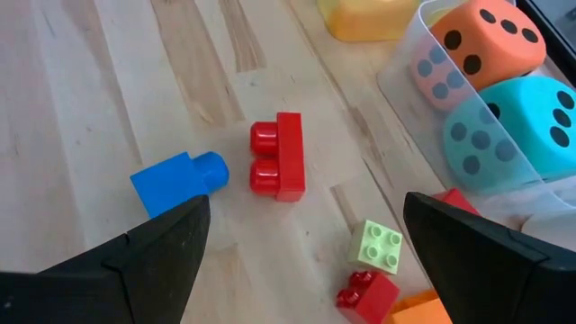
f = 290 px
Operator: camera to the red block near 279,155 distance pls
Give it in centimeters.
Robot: 21.2
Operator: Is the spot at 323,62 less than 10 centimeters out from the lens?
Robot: no
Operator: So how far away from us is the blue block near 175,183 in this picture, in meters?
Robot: 0.185
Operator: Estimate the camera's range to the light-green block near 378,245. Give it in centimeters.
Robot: 21.5
